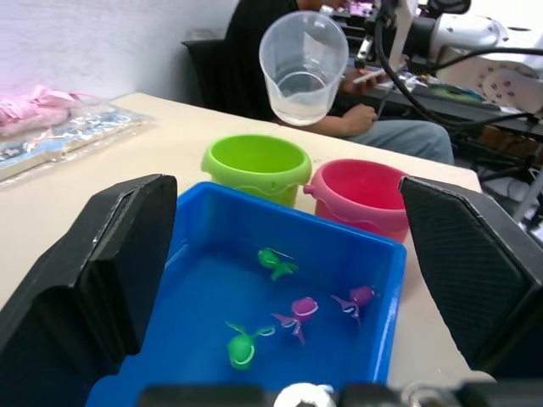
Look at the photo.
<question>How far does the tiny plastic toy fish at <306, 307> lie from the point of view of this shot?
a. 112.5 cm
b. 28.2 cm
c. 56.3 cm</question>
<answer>b</answer>
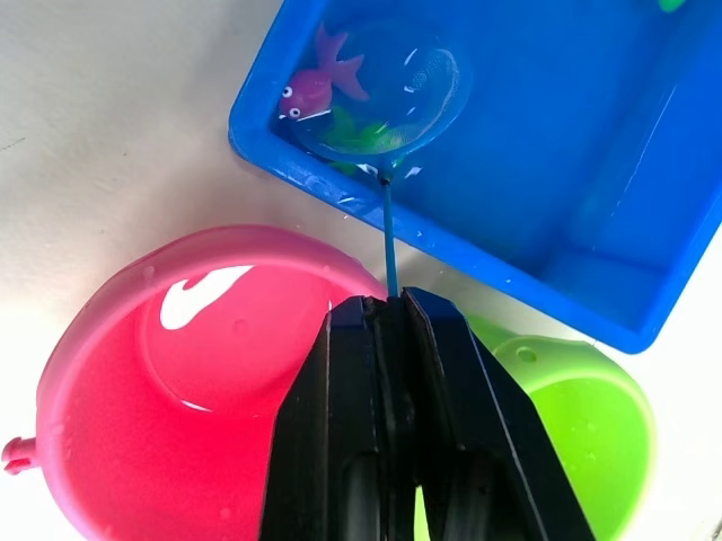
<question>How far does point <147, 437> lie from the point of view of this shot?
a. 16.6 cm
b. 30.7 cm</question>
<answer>a</answer>
